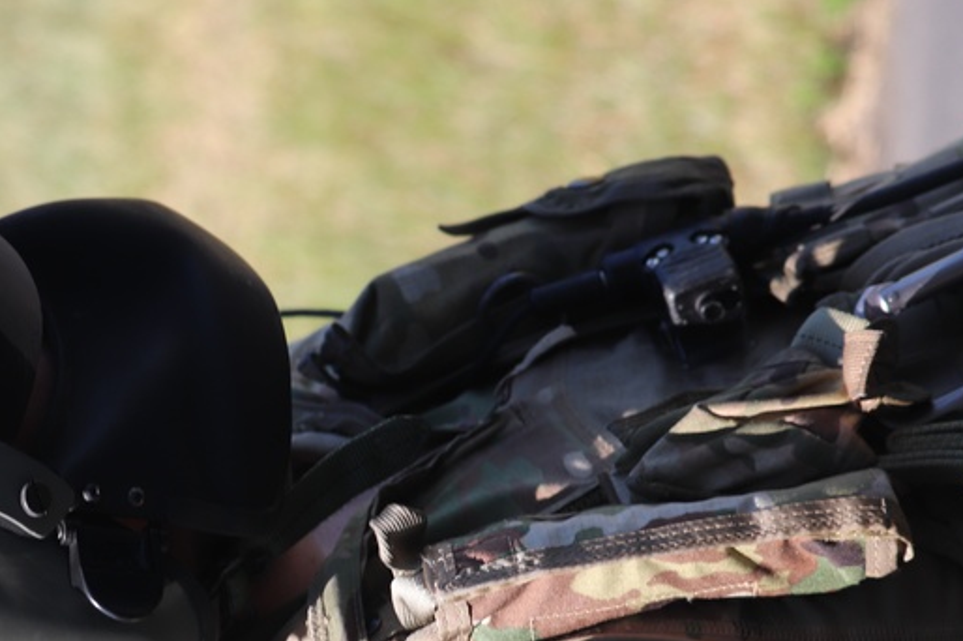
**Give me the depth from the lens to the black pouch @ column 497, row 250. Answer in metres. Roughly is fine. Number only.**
1.08

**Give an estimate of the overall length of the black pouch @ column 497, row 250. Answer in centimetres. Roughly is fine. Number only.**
18

